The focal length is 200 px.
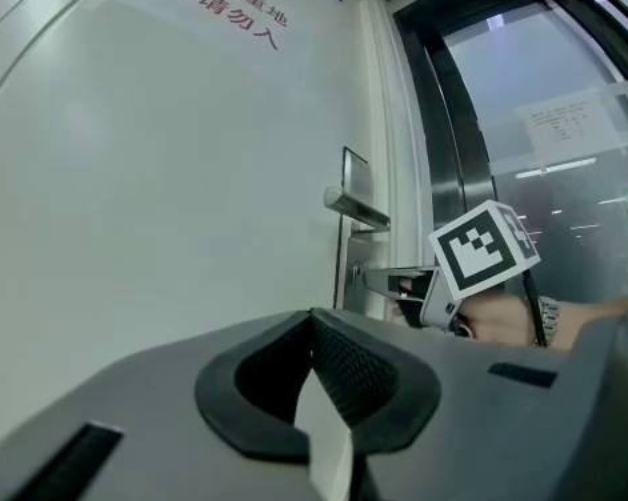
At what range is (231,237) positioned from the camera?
0.186 meters

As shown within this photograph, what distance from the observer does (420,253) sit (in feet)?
1.223

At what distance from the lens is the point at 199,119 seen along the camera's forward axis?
0.500 ft

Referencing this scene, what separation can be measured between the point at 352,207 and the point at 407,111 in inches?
15.03

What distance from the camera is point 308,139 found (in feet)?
0.811

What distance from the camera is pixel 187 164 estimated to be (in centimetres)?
15.2

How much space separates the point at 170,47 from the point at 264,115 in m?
0.135

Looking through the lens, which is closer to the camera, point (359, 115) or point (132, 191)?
point (132, 191)

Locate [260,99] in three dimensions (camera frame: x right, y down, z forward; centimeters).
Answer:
(-6.4, -18.0, 19.4)

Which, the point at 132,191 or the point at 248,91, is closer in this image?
the point at 132,191

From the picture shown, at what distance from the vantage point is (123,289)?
125 mm

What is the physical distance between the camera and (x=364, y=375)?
0.076 metres

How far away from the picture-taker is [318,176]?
26.0 cm

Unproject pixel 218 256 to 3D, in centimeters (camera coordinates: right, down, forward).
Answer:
(-8.9, 0.8, 17.8)

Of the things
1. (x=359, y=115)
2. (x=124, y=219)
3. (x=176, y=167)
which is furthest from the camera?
(x=359, y=115)

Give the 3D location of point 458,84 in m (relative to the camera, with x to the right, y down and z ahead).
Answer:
(0.603, -0.639, 0.545)

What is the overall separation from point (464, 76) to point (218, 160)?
1015 mm

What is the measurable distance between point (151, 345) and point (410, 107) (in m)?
0.656

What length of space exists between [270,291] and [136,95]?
0.237 meters

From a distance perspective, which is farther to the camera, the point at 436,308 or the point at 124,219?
the point at 436,308

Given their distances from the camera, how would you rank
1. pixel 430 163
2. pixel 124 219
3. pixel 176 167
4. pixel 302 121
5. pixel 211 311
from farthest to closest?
1. pixel 430 163
2. pixel 302 121
3. pixel 211 311
4. pixel 176 167
5. pixel 124 219

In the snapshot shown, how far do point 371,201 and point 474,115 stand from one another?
25.43 inches

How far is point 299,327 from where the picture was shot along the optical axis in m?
0.099
